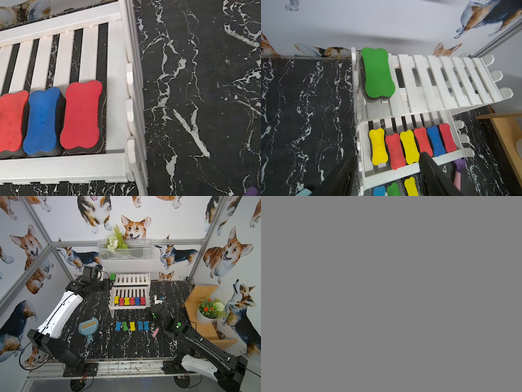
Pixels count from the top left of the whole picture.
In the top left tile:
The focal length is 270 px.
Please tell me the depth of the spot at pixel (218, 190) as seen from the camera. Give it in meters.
0.346 meters

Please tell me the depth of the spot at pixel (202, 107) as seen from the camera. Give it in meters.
0.411 meters

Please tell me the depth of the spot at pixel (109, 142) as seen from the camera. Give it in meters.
0.254 meters

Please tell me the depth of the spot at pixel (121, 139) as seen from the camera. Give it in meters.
0.254 meters

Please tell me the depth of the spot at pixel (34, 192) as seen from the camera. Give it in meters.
0.370 meters

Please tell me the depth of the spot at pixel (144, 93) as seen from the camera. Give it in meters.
0.439 meters

